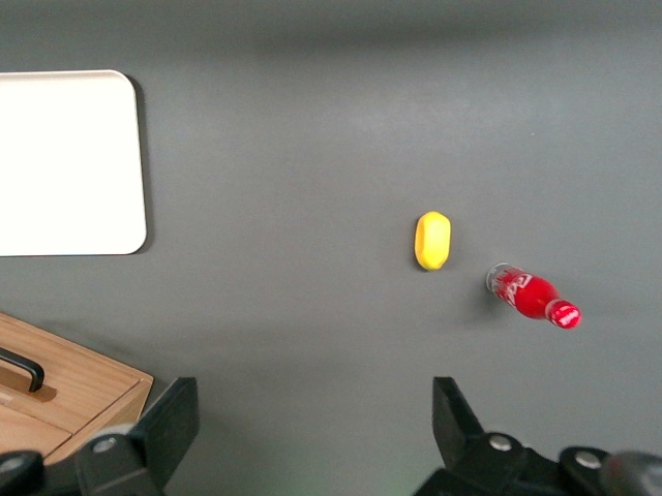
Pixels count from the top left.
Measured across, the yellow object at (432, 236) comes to 1.9in.
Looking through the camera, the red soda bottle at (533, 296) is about 18.3in away.
